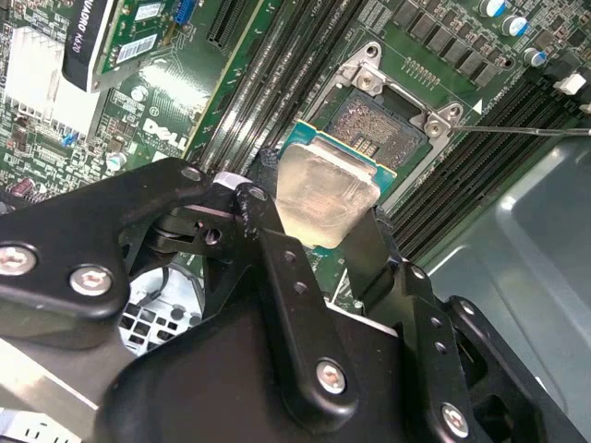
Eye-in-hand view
1. Kindly provide the distance between point 379,135 and point 140,198.
A. 0.41 metres
B. 0.25 metres
C. 0.15 metres
C.
2. Distance between point 295,27 and point 387,17 please
A. 0.07 metres
B. 0.04 metres
B.
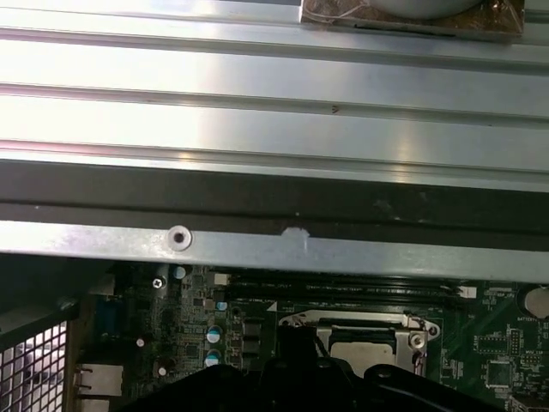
3. Kindly provide the distance between point 330,21 and point 109,276.
A. 0.12 metres
B. 0.22 metres
B.
4. Distance between point 346,247 and point 207,148 please
A. 0.40 metres
B. 0.19 metres
B.
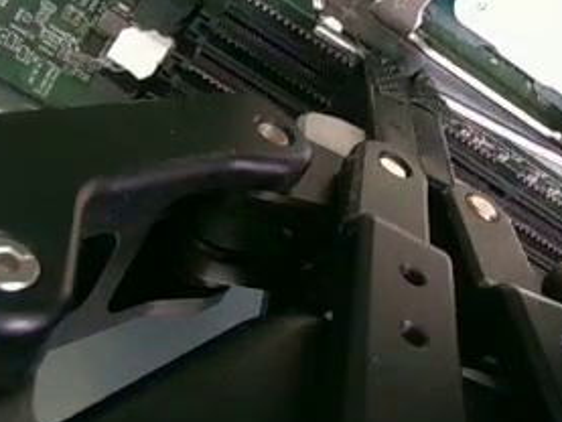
5. Kindly provide the distance between point 238,179 and point 500,256.
A. 0.02 metres
B. 0.04 metres
B.
6. Distance between point 524,214 and point 266,238 please
A. 0.04 metres
B. 0.08 metres
C. 0.02 metres
D. 0.17 metres
B.
